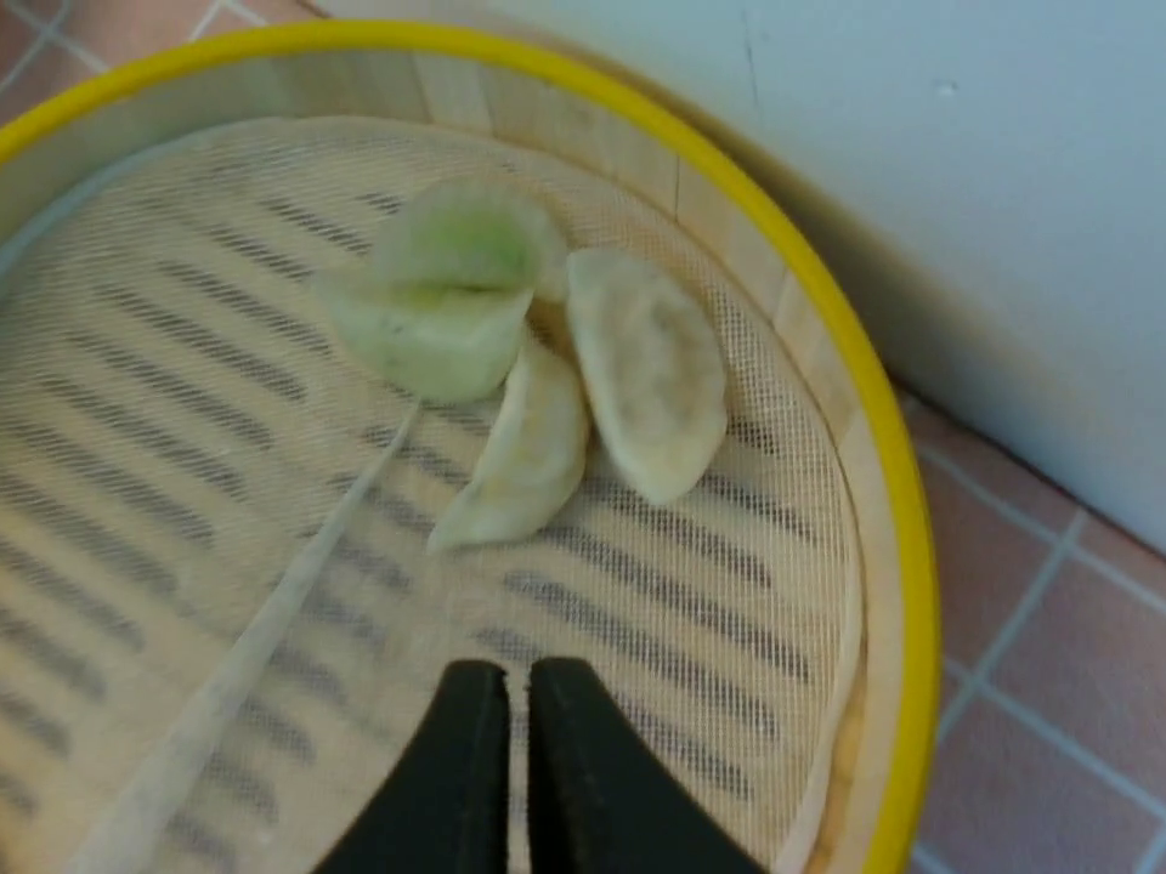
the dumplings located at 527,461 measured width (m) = 0.024
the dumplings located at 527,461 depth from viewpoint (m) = 0.249
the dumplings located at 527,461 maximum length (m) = 0.046
